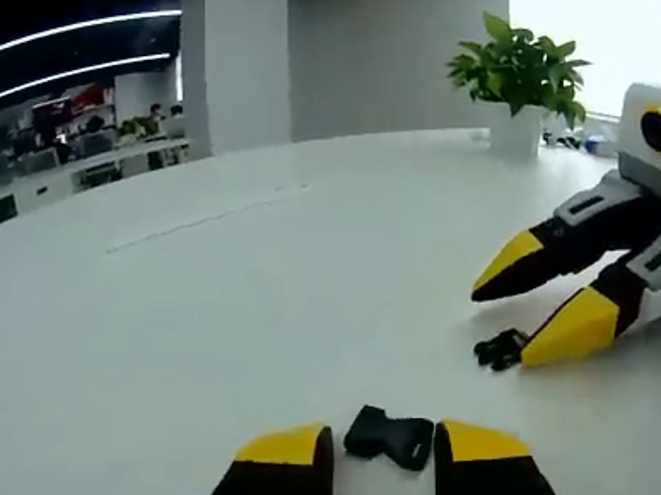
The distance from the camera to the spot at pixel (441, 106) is 240 cm.
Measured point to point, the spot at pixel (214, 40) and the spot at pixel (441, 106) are 198 cm apart.
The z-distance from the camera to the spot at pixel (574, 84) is 66 cm.
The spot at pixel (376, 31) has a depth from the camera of 263 cm.
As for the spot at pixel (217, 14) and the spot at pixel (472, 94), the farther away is the spot at pixel (217, 14).
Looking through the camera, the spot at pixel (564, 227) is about 18 cm away.
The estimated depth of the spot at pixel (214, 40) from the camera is 263 cm.
